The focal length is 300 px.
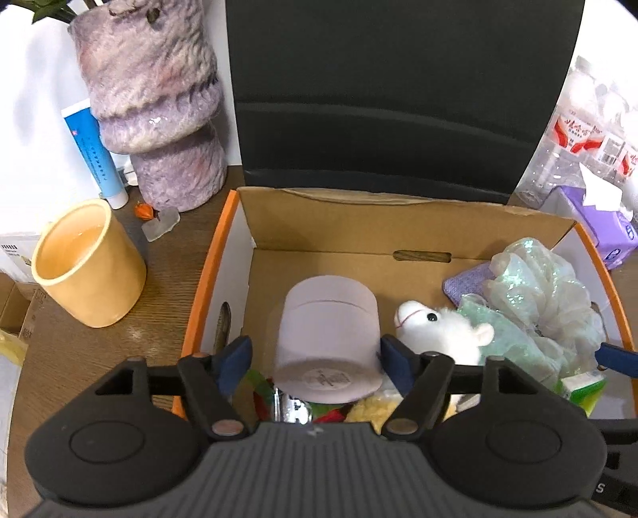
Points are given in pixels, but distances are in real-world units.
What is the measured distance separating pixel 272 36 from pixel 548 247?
317 millimetres

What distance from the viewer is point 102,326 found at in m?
0.221

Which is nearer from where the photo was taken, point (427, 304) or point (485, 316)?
point (485, 316)

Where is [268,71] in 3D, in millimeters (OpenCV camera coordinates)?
(-34, -137, 173)

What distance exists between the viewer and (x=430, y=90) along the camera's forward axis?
17.4 centimetres

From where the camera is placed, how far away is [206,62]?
0.205 metres

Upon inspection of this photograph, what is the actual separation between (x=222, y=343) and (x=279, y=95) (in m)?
0.178

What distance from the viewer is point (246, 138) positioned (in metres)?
0.219

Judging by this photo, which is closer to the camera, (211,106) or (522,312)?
(522,312)

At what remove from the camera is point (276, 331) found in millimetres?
226

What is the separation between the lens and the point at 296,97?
0.189m

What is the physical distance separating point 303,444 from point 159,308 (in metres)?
0.230

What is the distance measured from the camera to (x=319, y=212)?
23.1 cm

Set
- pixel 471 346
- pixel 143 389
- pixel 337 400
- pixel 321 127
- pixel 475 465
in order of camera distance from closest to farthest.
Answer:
pixel 475 465 < pixel 143 389 < pixel 337 400 < pixel 471 346 < pixel 321 127

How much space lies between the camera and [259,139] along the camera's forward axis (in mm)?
219

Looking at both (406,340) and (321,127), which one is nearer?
(406,340)

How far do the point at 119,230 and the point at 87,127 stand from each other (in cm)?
14.6

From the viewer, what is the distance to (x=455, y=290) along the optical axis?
0.797ft

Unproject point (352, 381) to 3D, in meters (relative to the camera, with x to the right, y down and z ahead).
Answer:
(0.016, 0.050, 0.124)

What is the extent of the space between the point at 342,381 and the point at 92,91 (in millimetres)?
292

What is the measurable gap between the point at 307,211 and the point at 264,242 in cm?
5.5

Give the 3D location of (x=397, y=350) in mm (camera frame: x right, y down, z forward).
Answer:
(33, 34, 116)

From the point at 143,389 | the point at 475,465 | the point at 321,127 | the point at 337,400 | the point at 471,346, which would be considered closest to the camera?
the point at 475,465
